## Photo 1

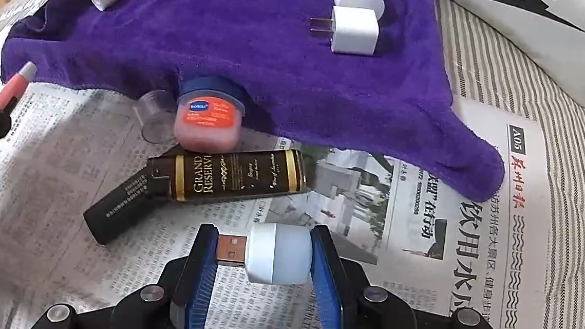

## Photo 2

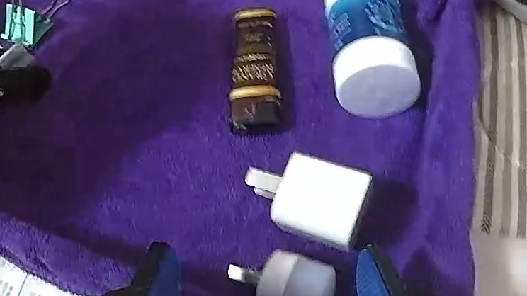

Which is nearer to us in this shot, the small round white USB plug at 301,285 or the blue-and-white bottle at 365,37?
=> the small round white USB plug
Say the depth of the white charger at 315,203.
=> 14.6 cm
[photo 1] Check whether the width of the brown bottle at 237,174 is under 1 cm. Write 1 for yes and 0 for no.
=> 0
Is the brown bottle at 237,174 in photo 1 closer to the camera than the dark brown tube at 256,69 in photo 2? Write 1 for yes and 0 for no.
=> 1
